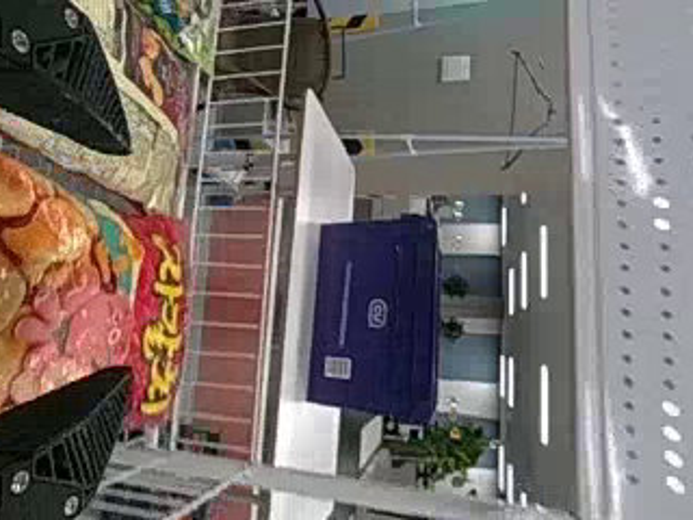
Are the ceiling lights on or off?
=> On
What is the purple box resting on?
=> A white tabletop or counter
Tell me which of the purple box seen at (375, 319) and point (592, 139) is more distant from the lens.
=> purple box seen at (375, 319)
At what distance from the camera does point (609, 267) appear in m?
=> 0.36
what is distance between point (380, 59) and the purple box seen at (375, 319)
(in m)
=> 1.57
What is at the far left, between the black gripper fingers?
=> It is a colorful snack bag with pink and orange shapes and yellow lettering.
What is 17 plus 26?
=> 17 plus 26 is 43.
